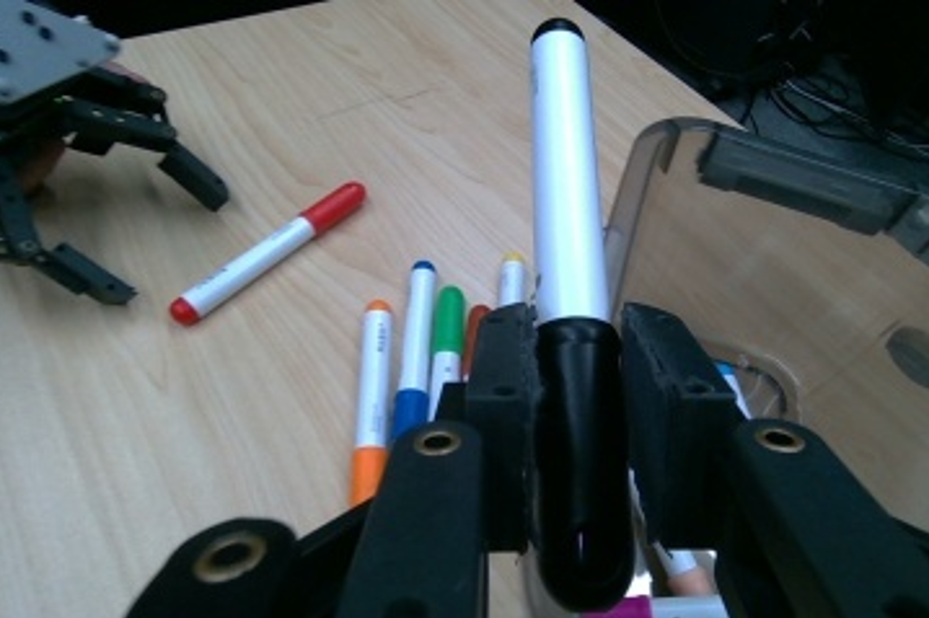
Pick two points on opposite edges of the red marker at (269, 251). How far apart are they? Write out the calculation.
Physical size ≈ 13.3 cm
Edges: (174, 318), (363, 186)
Apparent size = √((363 - 174)² + (318 - 186)²) = 231 px
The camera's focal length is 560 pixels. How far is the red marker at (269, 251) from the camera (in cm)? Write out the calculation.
Depth = focal length × physical size / apparent size = 560 × 13.3 / 231 = 32.2 cm
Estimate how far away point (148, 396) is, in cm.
27.7
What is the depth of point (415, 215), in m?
0.375
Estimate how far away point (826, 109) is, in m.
1.771
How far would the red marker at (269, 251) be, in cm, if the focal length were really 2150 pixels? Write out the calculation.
Depth = focal length × physical size / apparent size = 2150 × 13.3 / 231 = 123.8 cm
